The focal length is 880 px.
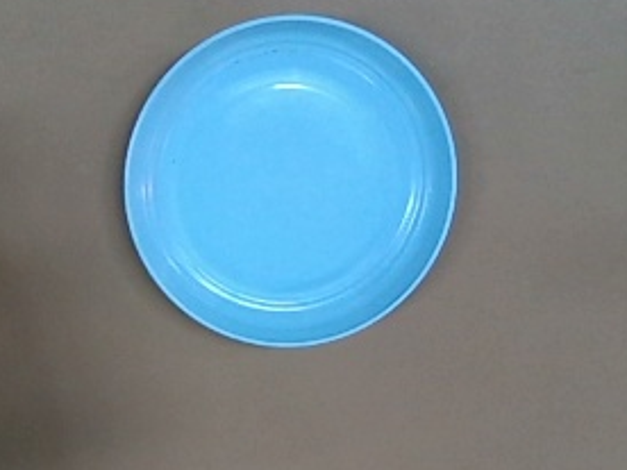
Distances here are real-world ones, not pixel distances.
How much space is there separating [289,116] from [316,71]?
0.031m

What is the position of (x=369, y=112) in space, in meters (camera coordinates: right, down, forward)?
(0.032, -0.073, 0.541)

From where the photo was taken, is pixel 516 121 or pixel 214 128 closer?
pixel 214 128

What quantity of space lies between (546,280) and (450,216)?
0.090 meters

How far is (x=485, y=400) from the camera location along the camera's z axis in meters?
0.604

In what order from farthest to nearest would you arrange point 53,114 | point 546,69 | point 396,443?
1. point 396,443
2. point 546,69
3. point 53,114

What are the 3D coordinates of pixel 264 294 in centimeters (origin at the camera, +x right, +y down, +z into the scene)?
(-3.2, 3.8, 55.5)

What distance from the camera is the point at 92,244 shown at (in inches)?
21.26

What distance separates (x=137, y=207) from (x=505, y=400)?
28.0cm

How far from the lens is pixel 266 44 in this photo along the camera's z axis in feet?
1.707

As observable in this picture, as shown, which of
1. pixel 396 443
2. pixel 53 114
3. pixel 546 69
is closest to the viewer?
pixel 53 114

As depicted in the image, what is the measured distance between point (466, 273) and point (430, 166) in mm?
79

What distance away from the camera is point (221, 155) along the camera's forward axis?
0.534 meters

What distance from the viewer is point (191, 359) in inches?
22.28

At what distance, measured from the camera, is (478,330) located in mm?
592

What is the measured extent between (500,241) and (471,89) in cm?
9.9

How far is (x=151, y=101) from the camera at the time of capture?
0.508 m

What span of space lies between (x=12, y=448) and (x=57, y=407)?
1.70 inches

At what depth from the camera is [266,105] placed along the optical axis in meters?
0.533

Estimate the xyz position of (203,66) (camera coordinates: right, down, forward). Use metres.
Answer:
(-0.065, -0.097, 0.517)

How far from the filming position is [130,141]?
0.510m

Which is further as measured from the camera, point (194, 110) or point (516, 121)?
point (516, 121)
